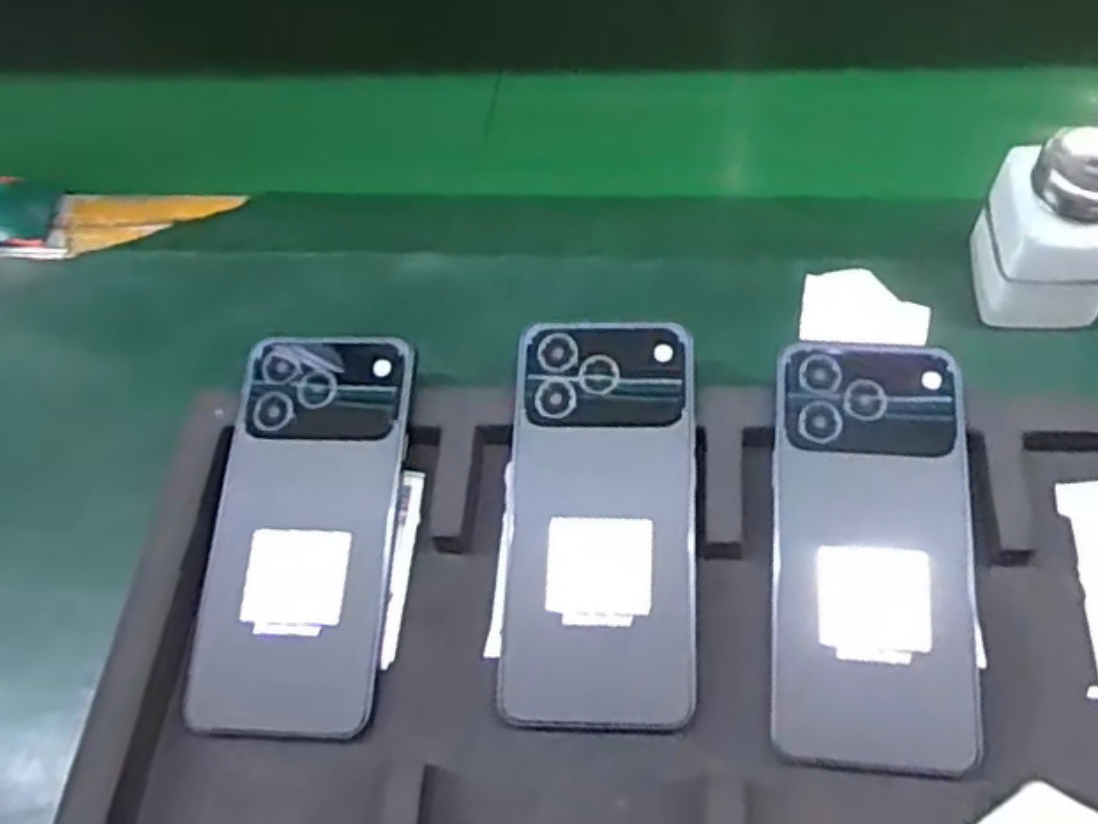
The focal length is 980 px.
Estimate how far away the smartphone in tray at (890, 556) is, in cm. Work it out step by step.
Endpoints: (877, 346), (877, 770)
Actual size ≈ 16.6 cm
Size in the image = 770 - 346 = 424 px
Distance = focal length * actual size / size in the image = 980 * 16.6 / 424 = 38.4 cm
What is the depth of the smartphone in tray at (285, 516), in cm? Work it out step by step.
Endpoints: (332, 337), (274, 736)
Actual size ≈ 16.6 cm
Size in the image = sqrt((332 - 274)^2 + (736 - 337)^2) = 403 px
Distance = focal length * actual size / size in the image = 980 * 16.6 / 403 = 40.4 cm
